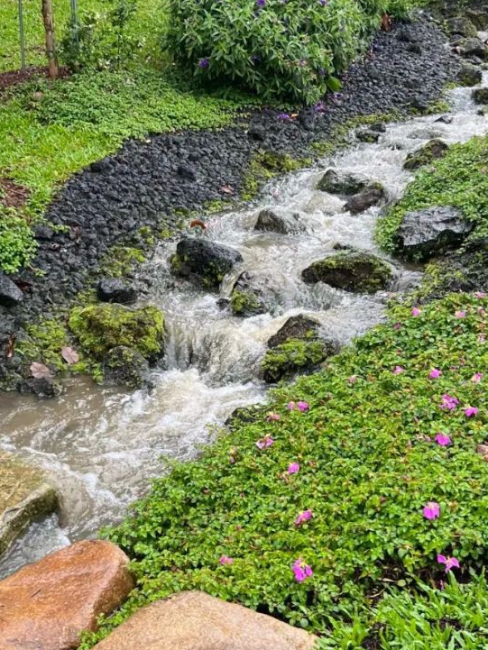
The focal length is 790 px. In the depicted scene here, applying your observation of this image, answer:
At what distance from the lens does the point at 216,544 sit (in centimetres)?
426

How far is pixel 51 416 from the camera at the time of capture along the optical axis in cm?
605

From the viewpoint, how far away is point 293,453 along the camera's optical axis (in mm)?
4806

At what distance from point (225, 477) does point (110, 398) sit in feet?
5.89

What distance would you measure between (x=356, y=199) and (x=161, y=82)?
3.81m

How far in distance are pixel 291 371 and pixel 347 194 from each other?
13.6ft

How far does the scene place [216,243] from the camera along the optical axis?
8.03m

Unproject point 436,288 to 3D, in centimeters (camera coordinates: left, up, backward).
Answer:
(-167, 33, -693)

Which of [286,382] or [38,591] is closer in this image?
[38,591]

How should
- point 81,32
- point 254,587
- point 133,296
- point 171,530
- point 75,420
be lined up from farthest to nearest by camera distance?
point 81,32, point 133,296, point 75,420, point 171,530, point 254,587

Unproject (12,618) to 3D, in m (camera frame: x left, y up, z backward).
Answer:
(1.15, -1.46, -3.95)

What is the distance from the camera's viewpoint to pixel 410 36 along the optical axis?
15.5m

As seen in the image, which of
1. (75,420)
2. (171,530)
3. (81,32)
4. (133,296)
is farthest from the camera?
(81,32)

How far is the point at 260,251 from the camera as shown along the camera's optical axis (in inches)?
339

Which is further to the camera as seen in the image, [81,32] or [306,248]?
[81,32]

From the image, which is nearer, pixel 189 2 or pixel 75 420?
pixel 75 420

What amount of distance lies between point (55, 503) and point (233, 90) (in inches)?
317

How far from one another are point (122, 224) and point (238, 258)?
1354 mm

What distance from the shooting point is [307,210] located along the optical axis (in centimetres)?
954

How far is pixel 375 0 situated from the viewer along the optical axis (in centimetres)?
1457

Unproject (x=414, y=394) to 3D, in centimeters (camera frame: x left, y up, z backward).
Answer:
(-108, -44, -510)

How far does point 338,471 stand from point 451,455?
24.4 inches

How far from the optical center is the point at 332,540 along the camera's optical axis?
401 cm
